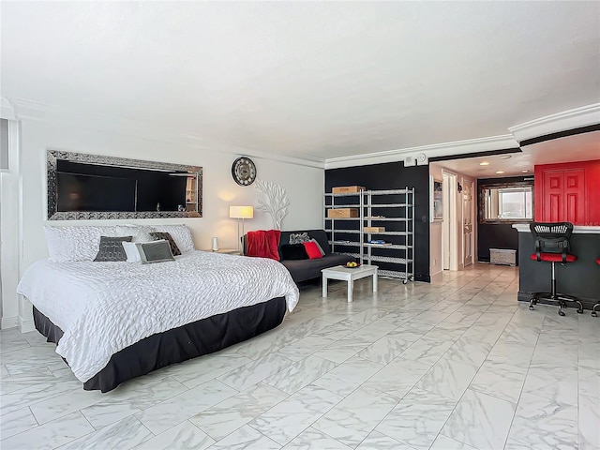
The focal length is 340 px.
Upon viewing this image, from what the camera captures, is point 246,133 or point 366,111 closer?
point 366,111

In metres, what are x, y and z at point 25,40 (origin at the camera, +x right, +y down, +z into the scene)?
(-1.90, -1.28, 2.38)

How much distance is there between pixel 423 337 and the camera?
346 centimetres

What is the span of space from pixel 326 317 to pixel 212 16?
10.6ft

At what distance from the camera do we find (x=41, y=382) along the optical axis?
2.54 meters

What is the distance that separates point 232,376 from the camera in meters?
2.62

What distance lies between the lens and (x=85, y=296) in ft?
7.72

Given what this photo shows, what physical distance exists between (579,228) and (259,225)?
478 centimetres

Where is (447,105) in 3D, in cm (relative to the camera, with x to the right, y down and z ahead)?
(162, -131, 376)

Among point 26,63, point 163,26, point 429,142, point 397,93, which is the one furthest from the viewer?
point 429,142

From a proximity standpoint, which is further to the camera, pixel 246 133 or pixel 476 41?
pixel 246 133

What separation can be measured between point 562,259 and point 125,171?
18.7 ft

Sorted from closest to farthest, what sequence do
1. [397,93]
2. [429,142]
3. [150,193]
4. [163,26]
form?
1. [163,26]
2. [397,93]
3. [150,193]
4. [429,142]

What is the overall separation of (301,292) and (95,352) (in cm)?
358

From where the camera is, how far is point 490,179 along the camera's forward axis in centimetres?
872

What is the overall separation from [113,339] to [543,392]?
2.94 meters

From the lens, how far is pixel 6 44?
2.43m

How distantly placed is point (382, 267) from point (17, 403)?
226 inches

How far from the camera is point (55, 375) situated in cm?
265

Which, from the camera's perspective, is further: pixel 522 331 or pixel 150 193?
pixel 150 193

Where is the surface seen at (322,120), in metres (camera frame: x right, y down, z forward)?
(0.28, -1.32, 4.34)

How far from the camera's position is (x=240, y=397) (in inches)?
90.8

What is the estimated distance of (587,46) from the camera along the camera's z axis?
2.47 metres
